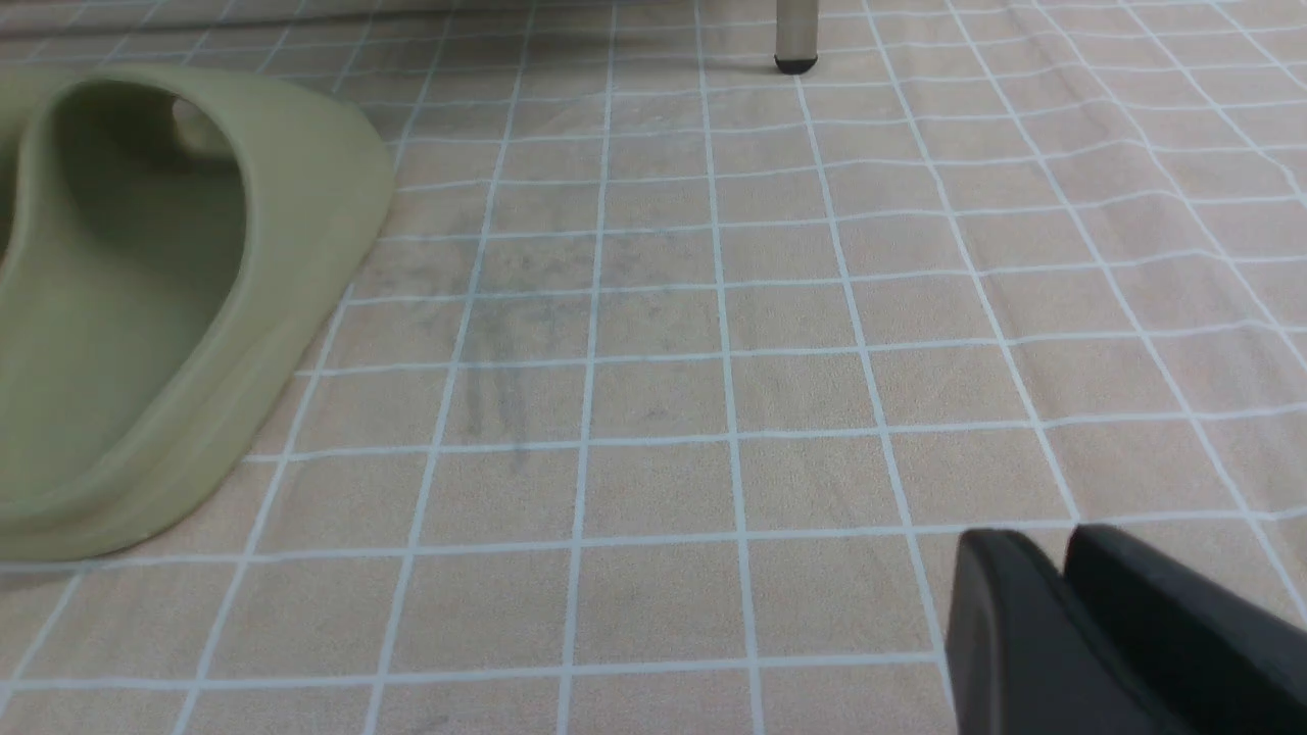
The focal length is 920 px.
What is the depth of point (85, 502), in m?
0.259
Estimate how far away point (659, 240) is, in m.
0.383
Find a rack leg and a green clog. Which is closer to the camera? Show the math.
Rack leg: at (795, 36), depth ~ 47.5 cm
Green clog: at (154, 307), depth ~ 33.6 cm
Comparison: 33.6 < 47.5
Closer: green clog
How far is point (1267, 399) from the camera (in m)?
0.299
